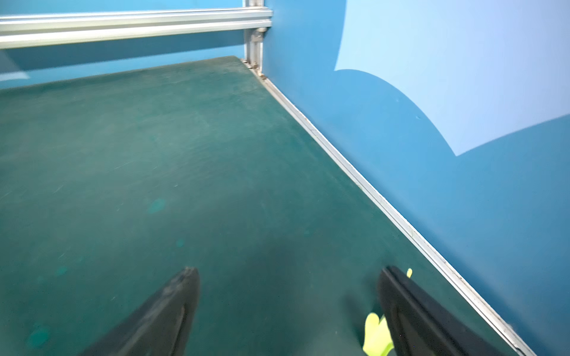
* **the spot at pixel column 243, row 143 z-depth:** 32 centimeters.
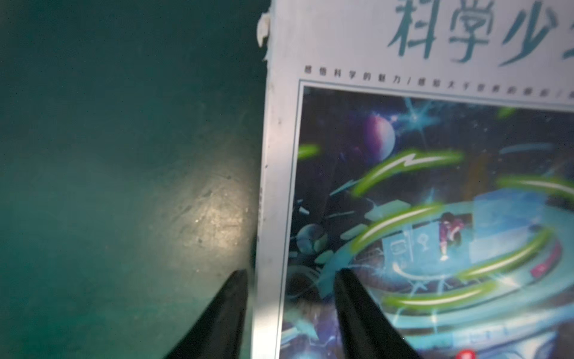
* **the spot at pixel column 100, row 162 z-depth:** 10 centimeters.
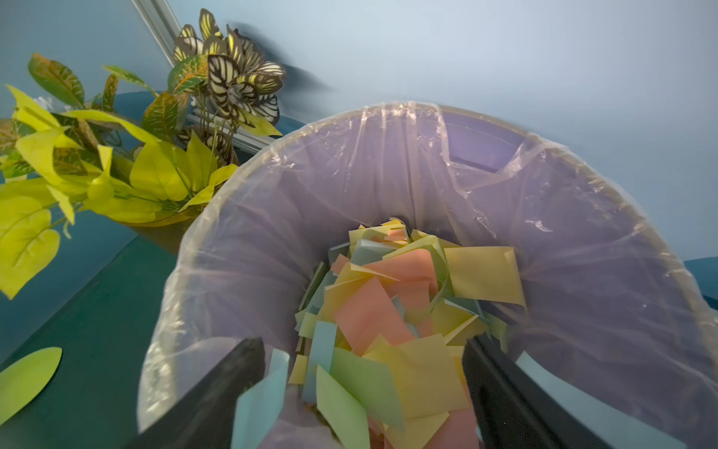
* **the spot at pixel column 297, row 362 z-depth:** 20 centimeters.
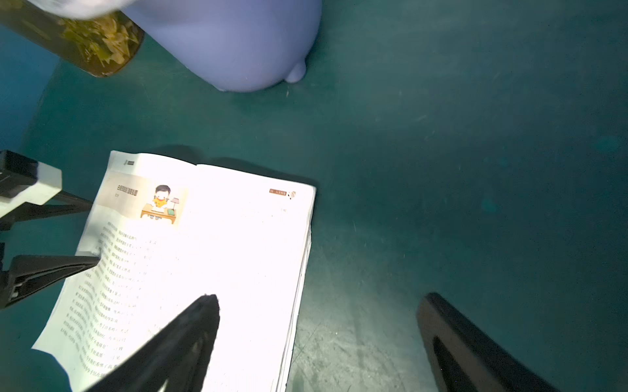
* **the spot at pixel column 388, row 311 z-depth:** 22 centimeters.
